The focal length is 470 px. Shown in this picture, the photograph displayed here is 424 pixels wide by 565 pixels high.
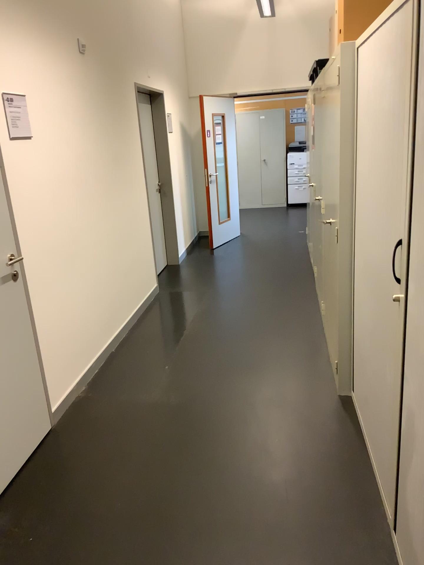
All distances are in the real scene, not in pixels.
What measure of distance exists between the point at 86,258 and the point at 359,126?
193 centimetres

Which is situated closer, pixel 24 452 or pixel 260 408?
pixel 24 452

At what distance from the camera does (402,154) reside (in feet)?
4.80

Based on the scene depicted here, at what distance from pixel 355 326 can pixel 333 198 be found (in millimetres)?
891

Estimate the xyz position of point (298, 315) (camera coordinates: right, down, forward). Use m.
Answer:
(0.74, 0.34, 4.01)

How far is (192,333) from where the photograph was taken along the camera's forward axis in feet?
12.5

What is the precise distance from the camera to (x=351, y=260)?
2520 mm

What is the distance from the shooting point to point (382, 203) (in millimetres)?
1670

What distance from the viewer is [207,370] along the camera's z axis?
3.18 meters

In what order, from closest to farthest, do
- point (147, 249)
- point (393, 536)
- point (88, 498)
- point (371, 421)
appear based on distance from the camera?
point (393, 536) < point (371, 421) < point (88, 498) < point (147, 249)

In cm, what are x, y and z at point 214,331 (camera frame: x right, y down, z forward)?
(3, 45, 383)

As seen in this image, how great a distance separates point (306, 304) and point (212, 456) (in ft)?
7.26

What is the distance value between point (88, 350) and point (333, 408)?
1654 mm

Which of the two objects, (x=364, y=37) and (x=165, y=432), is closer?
(x=364, y=37)

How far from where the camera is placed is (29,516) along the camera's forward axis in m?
2.02

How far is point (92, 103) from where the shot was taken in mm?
3365

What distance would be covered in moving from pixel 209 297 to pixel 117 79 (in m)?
2.13

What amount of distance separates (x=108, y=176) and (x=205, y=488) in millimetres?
2406

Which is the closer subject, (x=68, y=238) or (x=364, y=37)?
(x=364, y=37)

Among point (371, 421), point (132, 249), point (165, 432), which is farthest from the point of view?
point (132, 249)

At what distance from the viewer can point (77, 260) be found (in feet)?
9.98

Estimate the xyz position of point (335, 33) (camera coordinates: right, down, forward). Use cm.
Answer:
(67, -131, 253)

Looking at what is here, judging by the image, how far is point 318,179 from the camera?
3381 mm
